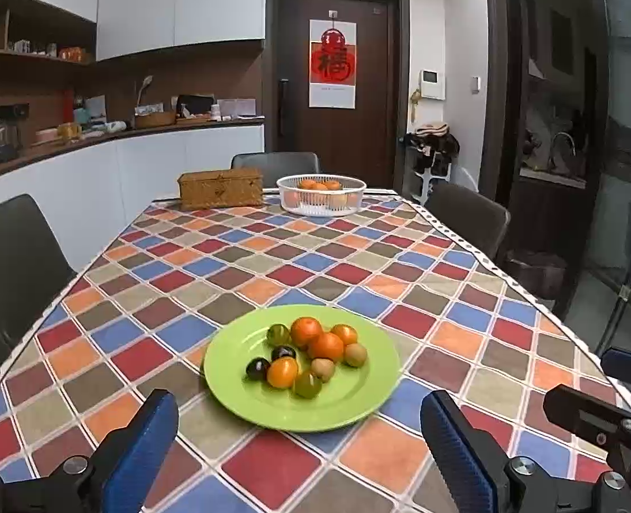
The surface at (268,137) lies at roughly 212.6 centimeters from the camera.
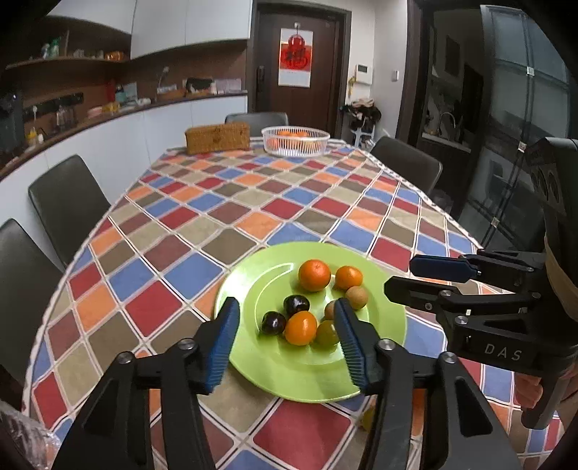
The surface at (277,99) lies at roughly 192.2 centimeters from the camera.
